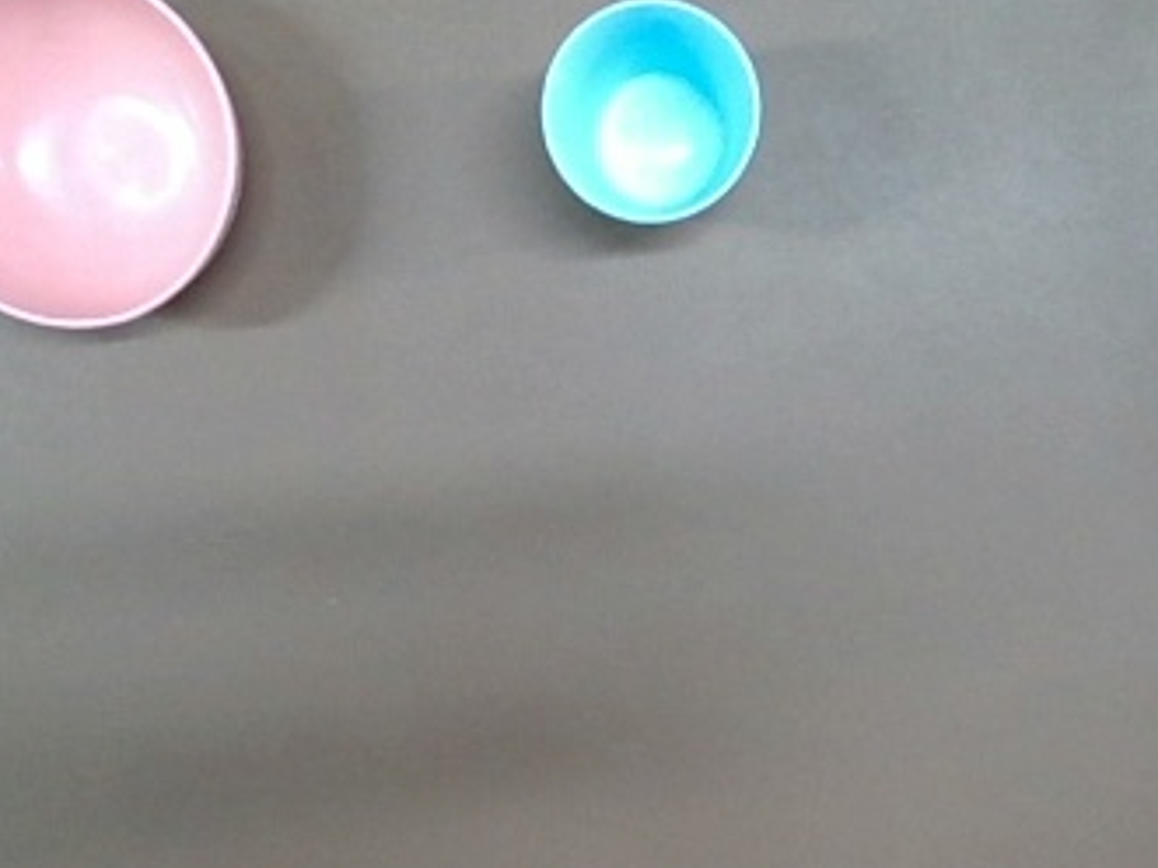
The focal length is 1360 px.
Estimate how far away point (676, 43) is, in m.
0.520
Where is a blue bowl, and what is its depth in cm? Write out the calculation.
Location: (652, 85)
Endpoints: (544, 110), (757, 110)
Size in pixels = 757 - 544 = 213 px
Actual size: about 8.2 cm
Distance = focal length * actual size / size in pixels = 1360 * 8.2 / 213 = 52.4 cm
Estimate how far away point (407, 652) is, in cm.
60.5
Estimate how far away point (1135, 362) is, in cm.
56.8
